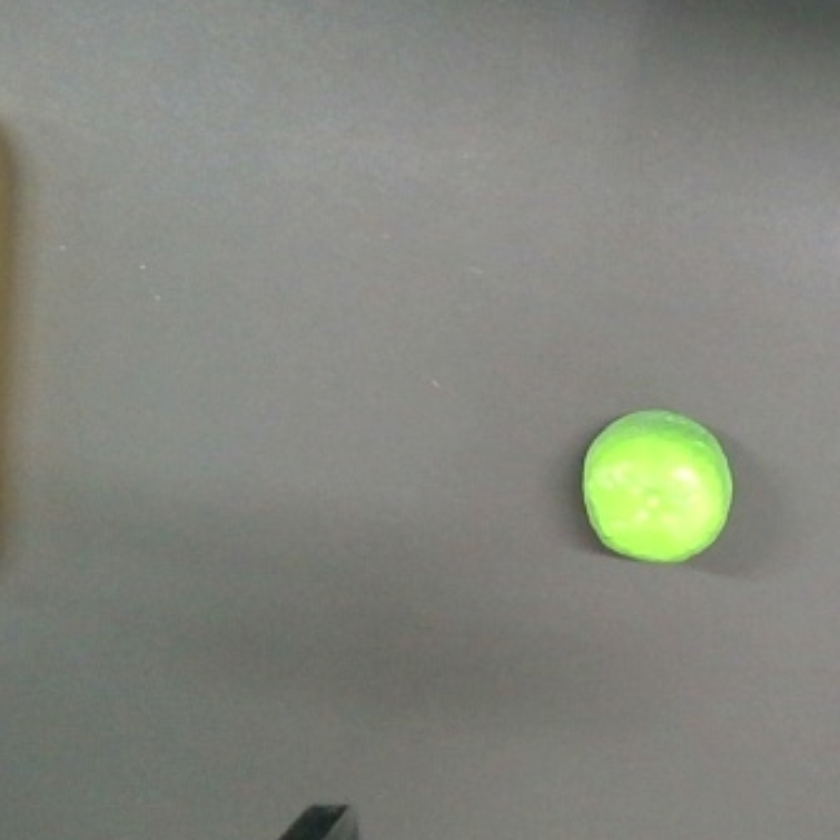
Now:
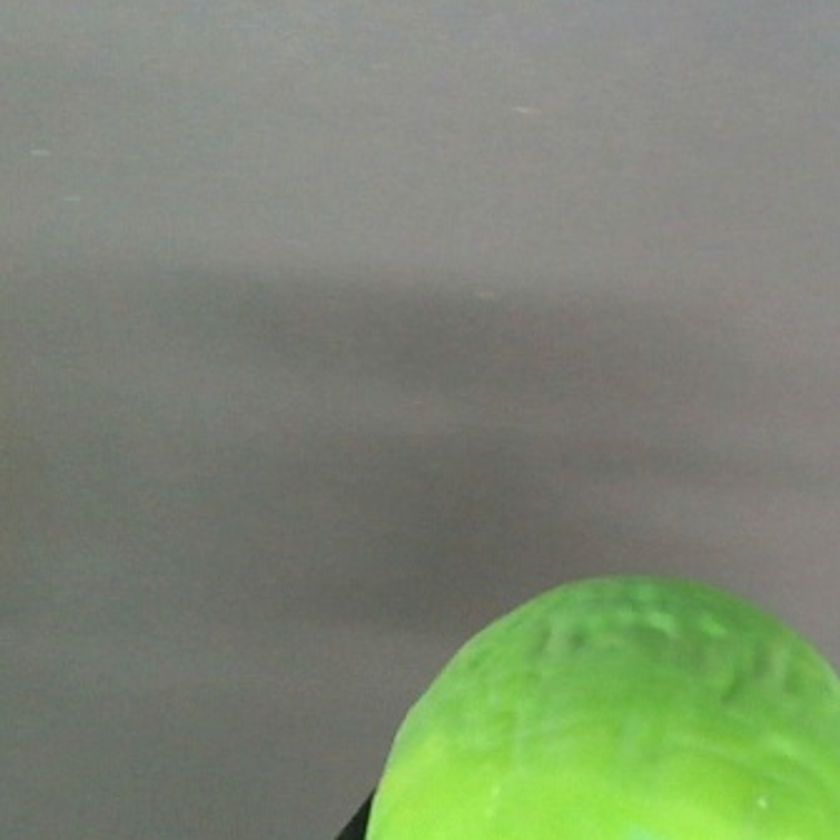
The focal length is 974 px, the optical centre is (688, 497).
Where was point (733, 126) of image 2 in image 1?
[599, 301]
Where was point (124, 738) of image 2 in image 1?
[106, 704]
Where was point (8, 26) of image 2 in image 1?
[145, 198]
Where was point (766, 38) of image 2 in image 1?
[621, 254]
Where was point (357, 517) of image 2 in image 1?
[322, 537]
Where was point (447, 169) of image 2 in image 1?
[418, 310]
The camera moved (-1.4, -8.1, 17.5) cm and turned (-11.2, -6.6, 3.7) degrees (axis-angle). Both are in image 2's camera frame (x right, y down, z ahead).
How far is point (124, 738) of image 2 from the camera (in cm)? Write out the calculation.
In image 1: (106, 704)
Lens distortion: small
Corrected for the turn = (106, 704) rotated by (11.2, 6.6, -3.7) degrees = (268, 535)
Shift in y = 535 - 738 = -203 px
Pixels from centre = 535 - 497 = 38 px
Depth = (focal length * move down - pixels from centre * move ahead) / shift = (974 * (-8.1) - 38 * 17.5) / (-203) = (-7889.4 - 665) / (-203) = -8554.4 / (-203) = 42.1 cm
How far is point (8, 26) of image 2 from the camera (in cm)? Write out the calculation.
In image 1: (145, 198)
Lens distortion: too large to triangulate
Depth ~ 31.7 cm
